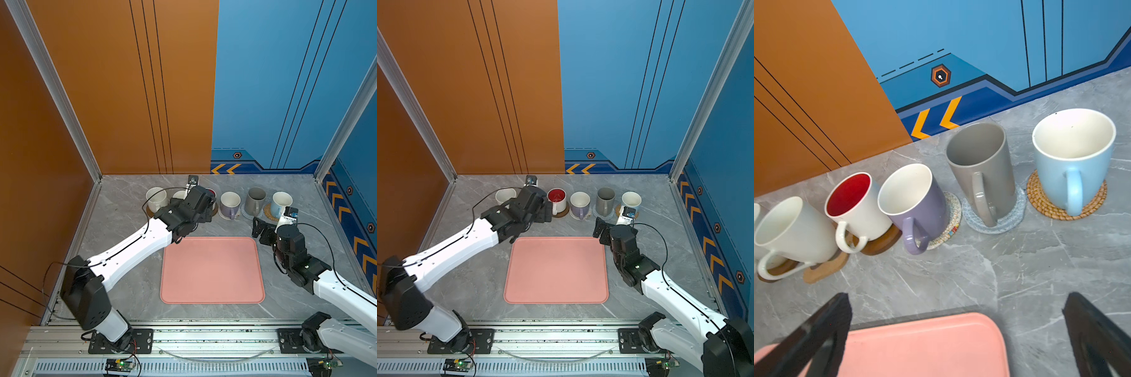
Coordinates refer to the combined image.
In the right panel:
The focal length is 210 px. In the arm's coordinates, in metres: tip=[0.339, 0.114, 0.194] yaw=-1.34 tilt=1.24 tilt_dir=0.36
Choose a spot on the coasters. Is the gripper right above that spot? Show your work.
Coasters: at (1036, 196)
Spot straight below the gripper: (1017, 353)
Gap right in the picture ≈ 0.062 m
Gap up in the picture ≈ 0.177 m
Picture right, in the arm's axes = (cos(yaw), sin(yaw)) = (cos(-1.34), sin(-1.34)) = (0.229, -0.973)
Picture up, in the arm's axes = (-sin(yaw), cos(yaw)) = (0.973, 0.229)
Move = gap right × picture right + gap up × picture up = 0.062 × (0.229, -0.973) + 0.177 × (0.973, 0.229) = (0.186, -0.020) m
New position = tip + move = (0.339, 0.114) + (0.186, -0.020) = (0.525, 0.094) m
Distance to move = √(0.186² + (-0.020)²) = 0.187 m
Lined up (within 0.02 m)? 0.187 ≥ 0.02, so no
